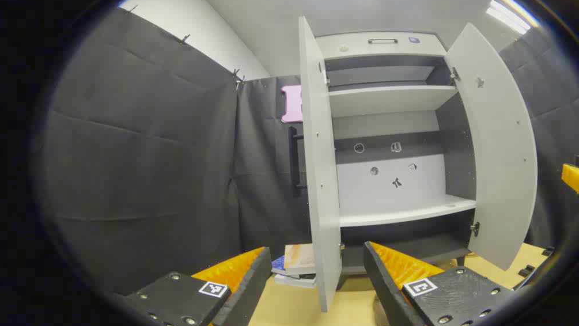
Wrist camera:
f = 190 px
Query: Depth reading at the point at (449, 179)? Roughly is fine.
Result: about 56cm
Query: I'd like to know which is nearer the camera: the point at (301, 284) or the point at (323, 182).
Result: the point at (323, 182)
Query: How far apart, point to point, are the point at (301, 284) and the point at (399, 171)? Roughly is fine.
Result: about 67cm
